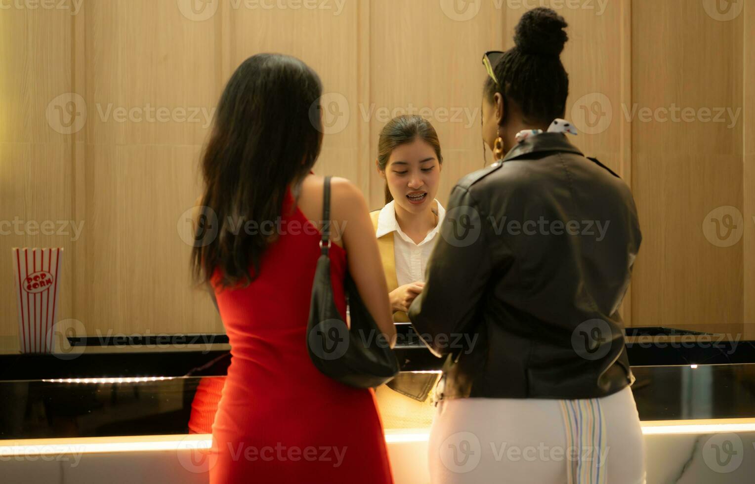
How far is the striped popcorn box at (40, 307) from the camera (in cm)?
167.9
